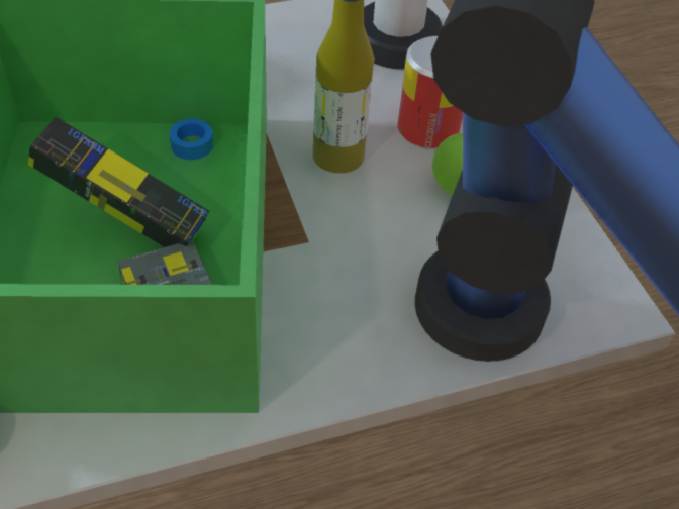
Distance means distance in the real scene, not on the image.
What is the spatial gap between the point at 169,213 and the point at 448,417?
0.919 m

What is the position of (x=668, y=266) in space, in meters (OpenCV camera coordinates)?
(0.237, 0.008, 0.643)

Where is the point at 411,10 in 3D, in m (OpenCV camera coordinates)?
(0.089, -0.300, 1.090)

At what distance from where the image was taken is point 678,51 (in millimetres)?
2427

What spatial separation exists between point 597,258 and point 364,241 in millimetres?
246

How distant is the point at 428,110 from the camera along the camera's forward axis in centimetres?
98.8

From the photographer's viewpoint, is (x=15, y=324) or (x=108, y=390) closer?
(x=15, y=324)

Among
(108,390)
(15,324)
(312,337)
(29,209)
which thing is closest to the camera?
(15,324)

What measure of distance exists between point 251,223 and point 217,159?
12.08 inches

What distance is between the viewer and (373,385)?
2.693 ft

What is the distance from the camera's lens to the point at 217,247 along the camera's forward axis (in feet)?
3.005

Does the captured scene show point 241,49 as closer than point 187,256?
No

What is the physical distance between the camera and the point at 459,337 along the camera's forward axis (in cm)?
82.3

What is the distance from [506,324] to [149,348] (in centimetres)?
33.2

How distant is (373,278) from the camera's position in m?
0.904

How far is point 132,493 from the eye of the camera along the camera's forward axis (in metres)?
1.512

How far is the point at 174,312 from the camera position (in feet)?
2.222
